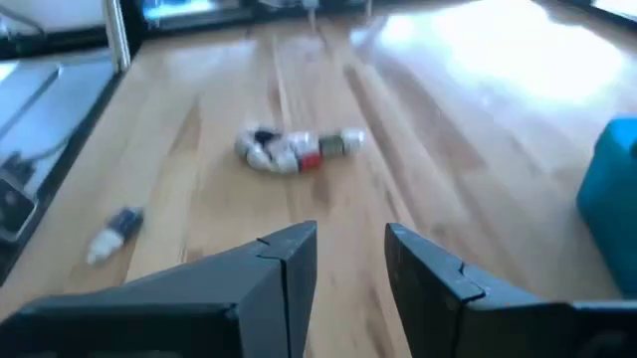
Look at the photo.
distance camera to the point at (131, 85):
460 millimeters
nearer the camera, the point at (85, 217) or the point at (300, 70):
the point at (85, 217)
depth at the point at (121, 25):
512 millimeters
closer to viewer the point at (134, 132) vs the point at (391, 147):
the point at (391, 147)
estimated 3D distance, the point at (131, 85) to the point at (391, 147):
384 millimeters
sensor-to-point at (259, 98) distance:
408 millimeters
